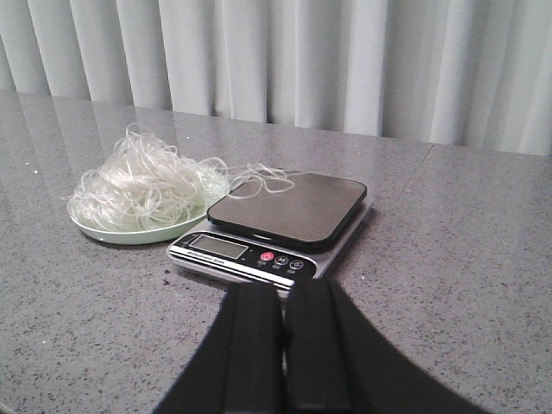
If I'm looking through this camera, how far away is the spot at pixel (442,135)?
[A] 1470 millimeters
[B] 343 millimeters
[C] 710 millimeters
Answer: C
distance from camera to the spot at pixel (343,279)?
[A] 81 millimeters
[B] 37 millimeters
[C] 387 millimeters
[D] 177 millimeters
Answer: C
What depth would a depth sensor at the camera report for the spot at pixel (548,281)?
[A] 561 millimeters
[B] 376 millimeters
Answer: B
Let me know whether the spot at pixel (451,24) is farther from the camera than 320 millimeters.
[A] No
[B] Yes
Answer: B
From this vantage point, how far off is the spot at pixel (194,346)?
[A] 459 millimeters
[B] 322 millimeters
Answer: B
